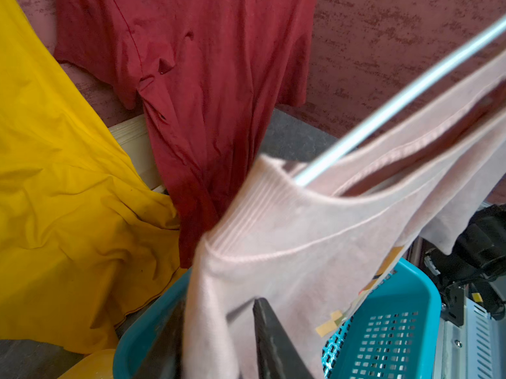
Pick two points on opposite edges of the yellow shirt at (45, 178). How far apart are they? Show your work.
Physical size ≈ 38.8 cm
Edges: (45, 49), (45, 341)
Size in the image = 341 − 49 = 292 px
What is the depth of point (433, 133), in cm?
9.8
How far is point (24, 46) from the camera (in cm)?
30.3
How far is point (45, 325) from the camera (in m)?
0.302
